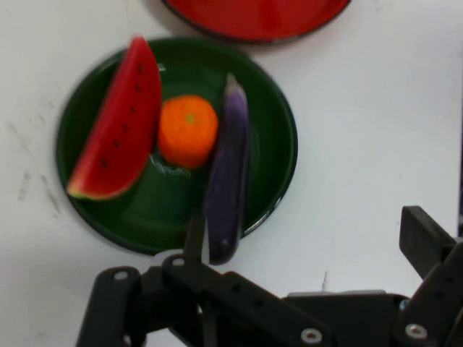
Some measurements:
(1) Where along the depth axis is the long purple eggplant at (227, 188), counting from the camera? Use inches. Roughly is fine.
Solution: around 14 inches
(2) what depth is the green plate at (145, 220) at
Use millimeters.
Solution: around 407 millimeters
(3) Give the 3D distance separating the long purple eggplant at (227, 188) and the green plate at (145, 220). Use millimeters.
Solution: around 93 millimeters
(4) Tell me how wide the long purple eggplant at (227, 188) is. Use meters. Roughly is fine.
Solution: around 0.03 meters
